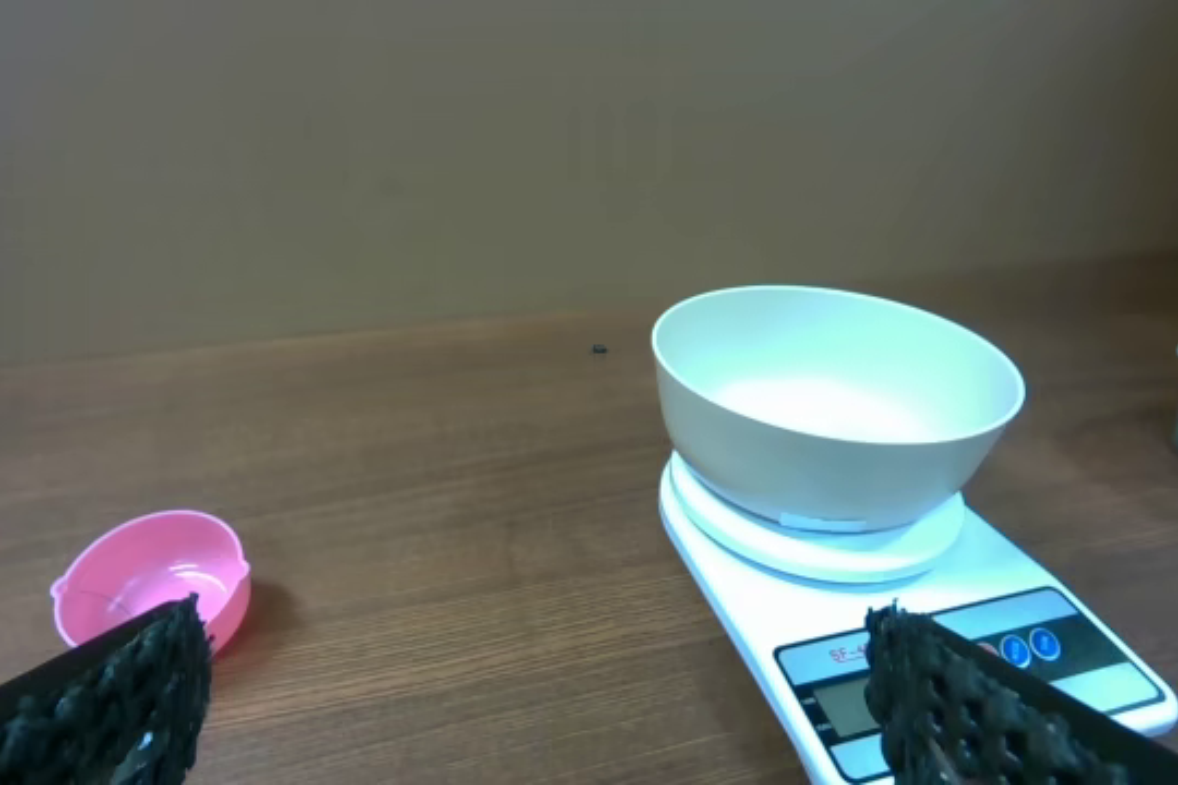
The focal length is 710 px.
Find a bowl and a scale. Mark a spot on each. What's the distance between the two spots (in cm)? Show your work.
Bowl: pixel (840, 402), depth ≈ 40.7 cm
Scale: pixel (777, 574), depth ≈ 31.6 cm
Gap across the image ≈ 10.0 cm
Depth gap = 40.7 − 31.6 = 9.1 cm
Distance = √(gap across the image² + depth gap²) = √(10.0² + 9.1²) = 13.5 cm
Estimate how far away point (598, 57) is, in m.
0.554
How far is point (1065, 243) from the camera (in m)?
0.757
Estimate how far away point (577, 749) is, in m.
0.271
